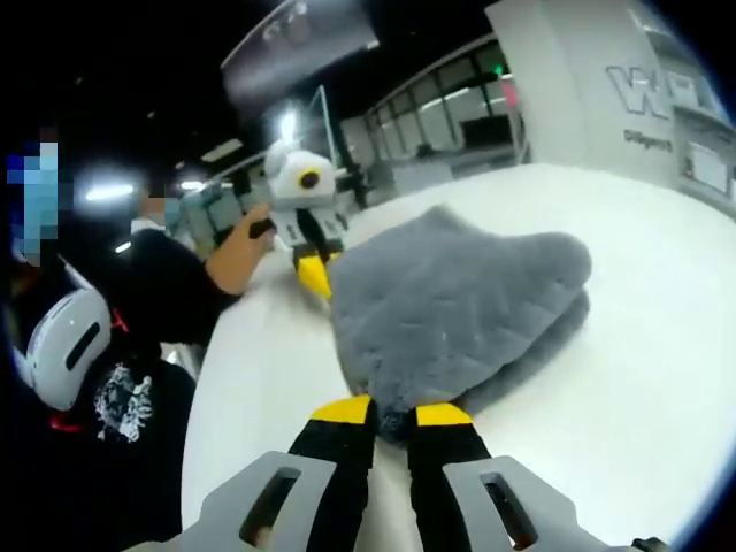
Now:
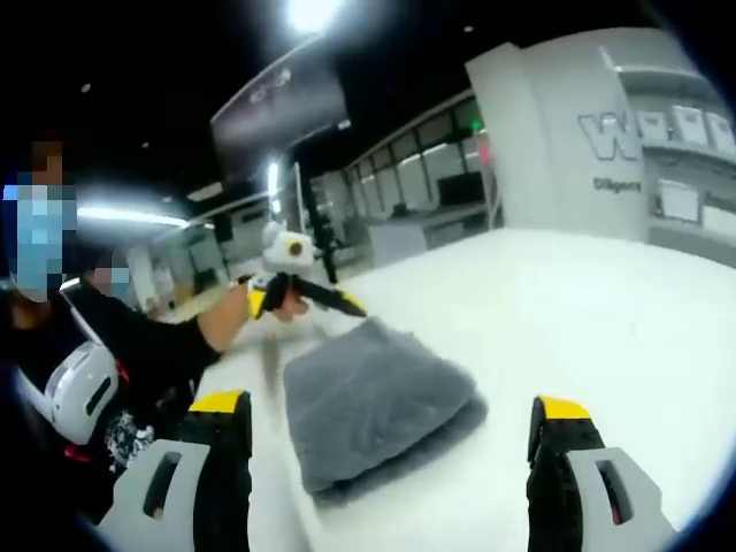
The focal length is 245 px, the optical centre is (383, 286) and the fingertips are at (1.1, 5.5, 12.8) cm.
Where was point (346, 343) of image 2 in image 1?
[406, 233]
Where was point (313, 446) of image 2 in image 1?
[389, 358]
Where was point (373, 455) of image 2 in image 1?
[487, 359]
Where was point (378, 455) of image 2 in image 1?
[495, 359]
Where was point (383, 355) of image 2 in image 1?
[462, 241]
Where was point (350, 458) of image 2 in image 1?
[453, 366]
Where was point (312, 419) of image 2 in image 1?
[381, 320]
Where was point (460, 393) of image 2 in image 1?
[580, 273]
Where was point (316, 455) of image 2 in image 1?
[396, 371]
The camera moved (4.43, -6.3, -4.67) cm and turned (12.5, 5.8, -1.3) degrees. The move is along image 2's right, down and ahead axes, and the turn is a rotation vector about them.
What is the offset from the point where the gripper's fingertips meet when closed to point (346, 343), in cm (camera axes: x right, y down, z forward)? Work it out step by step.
In image 1: (406, 233)
Lens distortion: small
With the camera's turn undone = (406, 233) rotated by (-12.5, -5.8, 1.3) degrees = (381, 288)
Parallax in y = 288 - 343 = -55 px
Pixels from centre = 288 - 286 = 2 px
Depth = (focal length × move down - pixels from centre × move ahead) / parallax = (245 × (-6.3) - 2 × (-4.67)) / (-55) = (-1543.5 - (-9.34)) / (-55) = -1534.16 / (-55) = 27.9 cm
Right of the camera ≈ -4.3 cm
Down from the camera ≈ 6.6 cm
Offset = (right, down, depth) - fingertips = (-4.3, 6.6, 27.9) - (1.1, 5.5, 12.8) = (-5.4, 1.1, 15.1) cm
Between the fingers? no
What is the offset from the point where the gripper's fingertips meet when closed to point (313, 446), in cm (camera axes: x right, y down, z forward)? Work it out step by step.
In image 1: (389, 358)
Lens distortion: too large to triangulate
Depth ≈ 15.4 cm
Right of the camera ≈ -5.5 cm
Down from the camera ≈ 12.4 cm
Offset = (right, down, depth) - fingertips = (-5.5, 12.4, 15.4) - (1.1, 5.5, 12.8) = (-6.6, 6.9, 2.6) cm
Between the fingers? no
